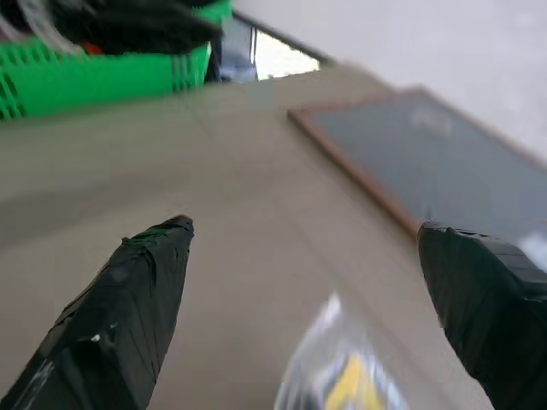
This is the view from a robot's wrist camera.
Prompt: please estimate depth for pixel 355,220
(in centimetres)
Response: approximately 37.4 cm

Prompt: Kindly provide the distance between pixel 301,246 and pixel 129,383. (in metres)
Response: approximately 0.284 m

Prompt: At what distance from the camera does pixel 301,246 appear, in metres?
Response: approximately 0.339 m

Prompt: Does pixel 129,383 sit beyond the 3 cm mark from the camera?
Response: yes

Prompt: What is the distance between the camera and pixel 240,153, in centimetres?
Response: approximately 44.9 cm

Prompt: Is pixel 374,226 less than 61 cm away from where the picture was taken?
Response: yes

